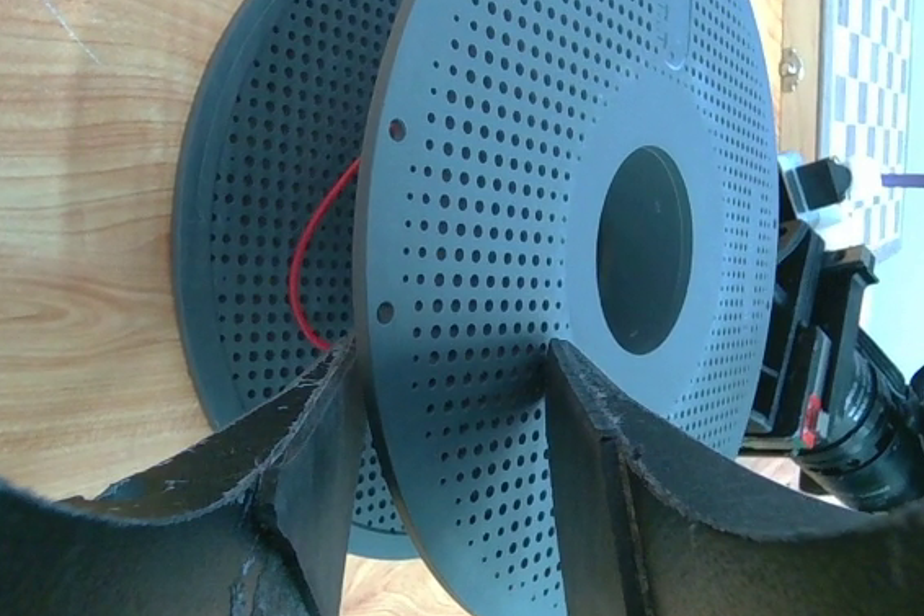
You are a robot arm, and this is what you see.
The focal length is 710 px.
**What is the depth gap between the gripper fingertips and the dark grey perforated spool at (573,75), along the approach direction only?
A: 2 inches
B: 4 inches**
A

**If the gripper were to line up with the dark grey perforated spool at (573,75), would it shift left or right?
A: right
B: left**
A

